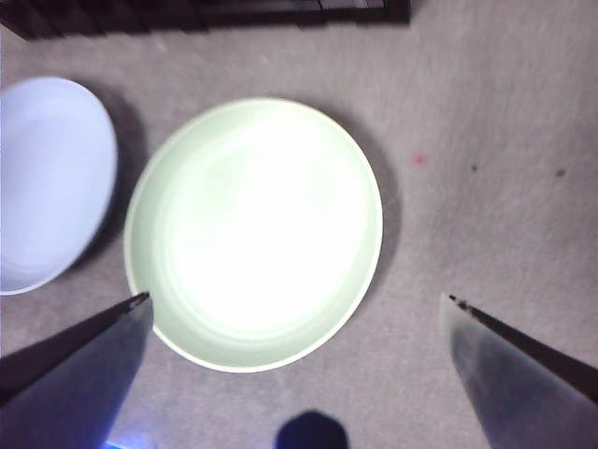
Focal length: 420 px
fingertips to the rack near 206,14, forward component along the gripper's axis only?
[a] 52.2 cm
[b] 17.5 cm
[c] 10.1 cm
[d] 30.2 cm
d
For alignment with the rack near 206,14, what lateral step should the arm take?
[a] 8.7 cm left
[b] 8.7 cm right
a
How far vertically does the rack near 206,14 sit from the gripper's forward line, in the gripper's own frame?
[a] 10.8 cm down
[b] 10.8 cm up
b
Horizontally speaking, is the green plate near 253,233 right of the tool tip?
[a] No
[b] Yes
a
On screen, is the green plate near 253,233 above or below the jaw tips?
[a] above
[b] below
a
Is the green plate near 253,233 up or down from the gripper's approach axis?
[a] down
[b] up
a
